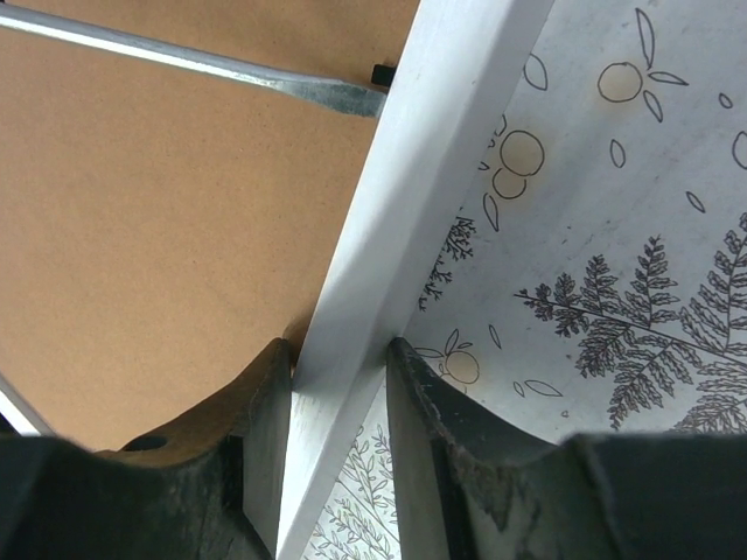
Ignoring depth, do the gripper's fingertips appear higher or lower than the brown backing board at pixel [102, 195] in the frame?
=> Lower
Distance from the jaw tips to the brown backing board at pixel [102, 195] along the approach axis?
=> About 7.5 cm
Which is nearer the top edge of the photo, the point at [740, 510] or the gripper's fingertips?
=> The gripper's fingertips
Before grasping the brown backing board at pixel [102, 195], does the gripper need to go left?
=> Yes
